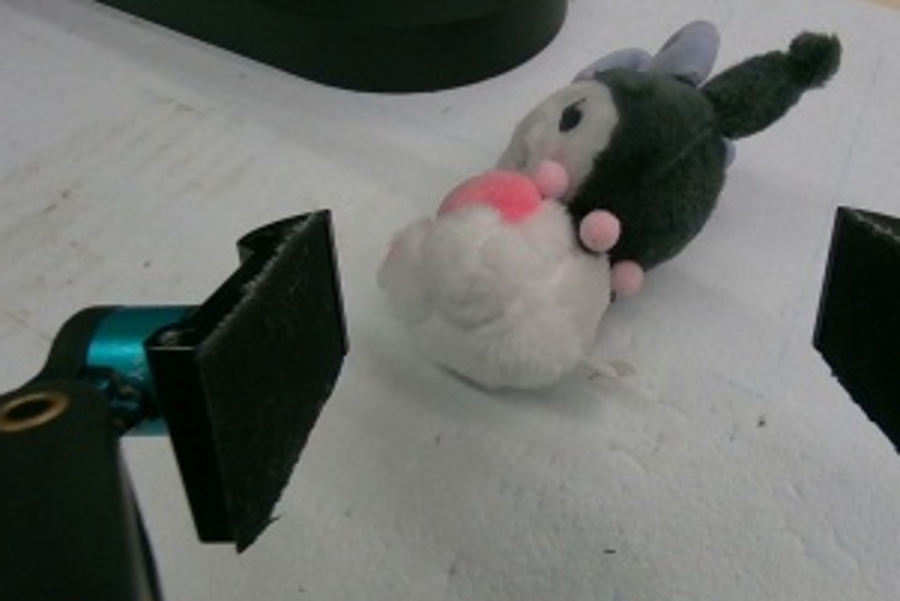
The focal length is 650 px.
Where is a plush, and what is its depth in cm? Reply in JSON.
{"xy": [545, 237], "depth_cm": 15.4}
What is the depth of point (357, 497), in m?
0.159
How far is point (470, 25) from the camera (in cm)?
24.8
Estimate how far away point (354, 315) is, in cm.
19.3
